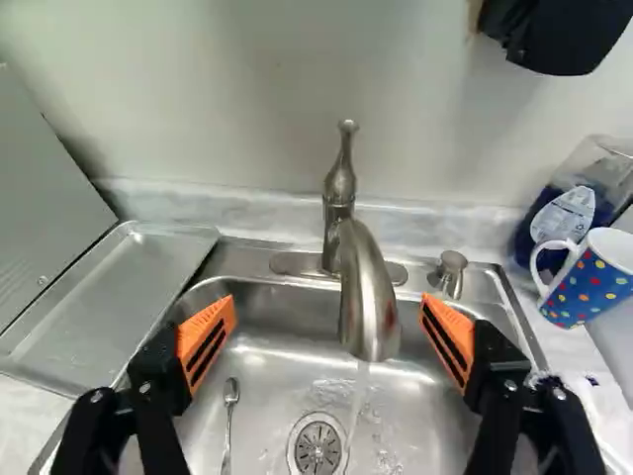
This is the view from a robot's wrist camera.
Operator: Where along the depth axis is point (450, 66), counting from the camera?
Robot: ~29.6 centimeters
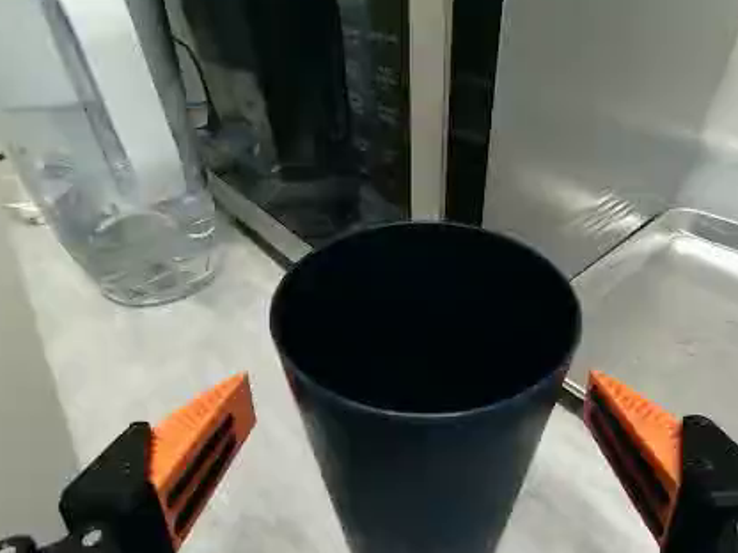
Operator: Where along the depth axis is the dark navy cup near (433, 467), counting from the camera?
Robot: ~10.0 centimeters
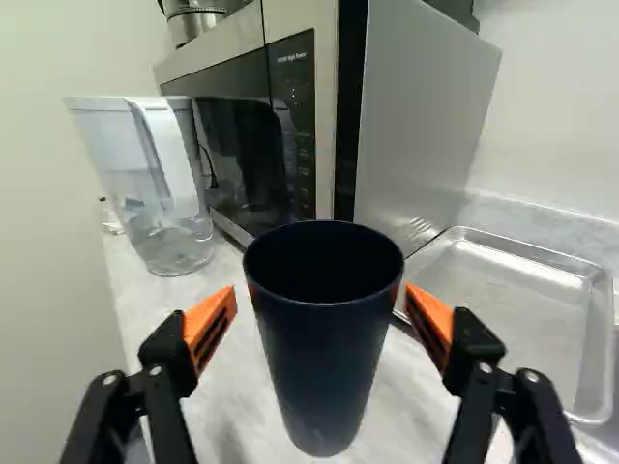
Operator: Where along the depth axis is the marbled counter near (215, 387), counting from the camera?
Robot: ~23.2 centimeters
